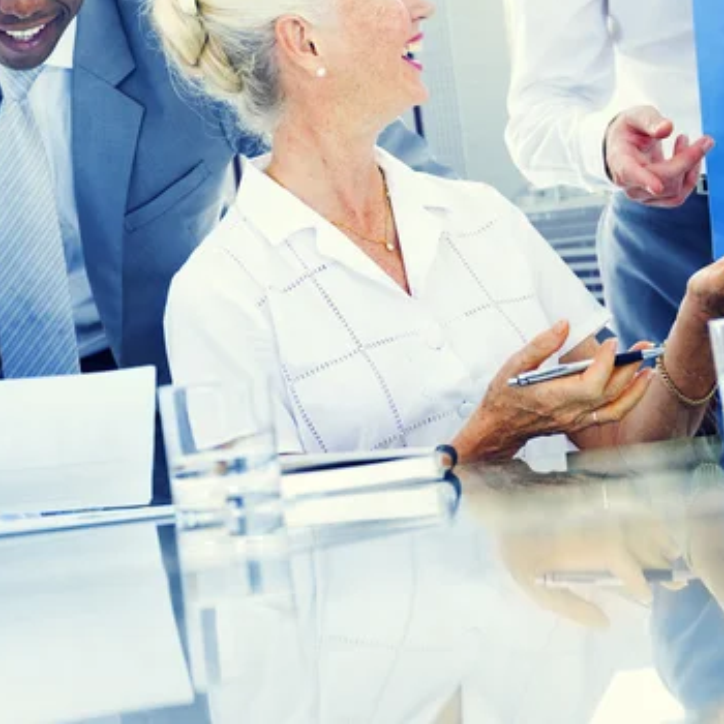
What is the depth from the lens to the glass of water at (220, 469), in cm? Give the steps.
Opposite edges: (226, 384), (227, 534)
Physical size across the line of sight ~ 12.9 cm
Size in pixels = sqrt((227 - 226)**2 + (534 - 384)**2) = 150 px
Focal length ~ 1610 px
Distance = focal length * physical size / size in pixels = 1610 * 12.9 / 150 = 138.5 cm
